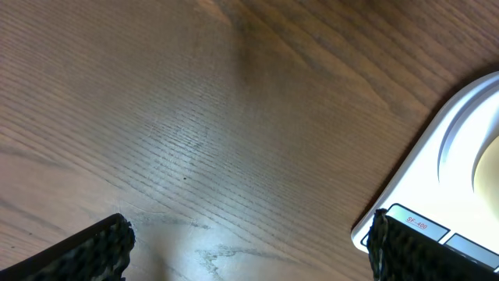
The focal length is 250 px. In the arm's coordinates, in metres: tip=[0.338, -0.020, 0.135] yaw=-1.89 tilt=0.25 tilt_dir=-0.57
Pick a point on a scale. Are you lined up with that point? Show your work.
Scale: at (429, 198)
Spot straight below the gripper: (240, 144)
Error right in the picture ≈ 0.172 m
Error up in the picture ≈ -0.045 m
Picture right, in the arm's axes = (cos(yaw), sin(yaw)) = (cos(-1.89), sin(-1.89)) = (-0.314, -0.949)
Picture up, in the arm's axes = (-sin(yaw), cos(yaw)) = (0.949, -0.314)
Move = error right * picture right + error up * picture up = 0.172 * (-0.314, -0.949) + (-0.045) * (0.949, -0.314) = (-0.097, -0.149) m
New position = tip + move = (0.338, -0.020) + (-0.097, -0.149) = (0.241, -0.169) m
Length of the move = sqrt((-0.097)^2 + (-0.149)^2) = 0.178 m
Lined up (within 0.02 m)? 0.178 >= 0.02, so no
